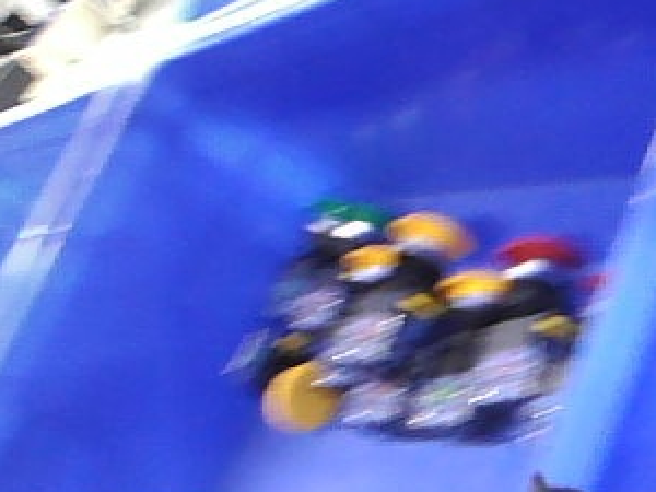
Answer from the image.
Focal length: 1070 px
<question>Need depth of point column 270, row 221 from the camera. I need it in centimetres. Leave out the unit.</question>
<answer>65.6</answer>
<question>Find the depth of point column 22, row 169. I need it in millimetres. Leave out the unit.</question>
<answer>938</answer>
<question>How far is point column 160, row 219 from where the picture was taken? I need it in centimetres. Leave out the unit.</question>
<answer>61.8</answer>
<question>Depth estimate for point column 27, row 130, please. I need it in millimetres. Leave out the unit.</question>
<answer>846</answer>
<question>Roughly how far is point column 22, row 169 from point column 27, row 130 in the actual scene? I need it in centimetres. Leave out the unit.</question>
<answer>10.0</answer>
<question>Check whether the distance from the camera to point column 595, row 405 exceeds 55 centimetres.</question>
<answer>no</answer>
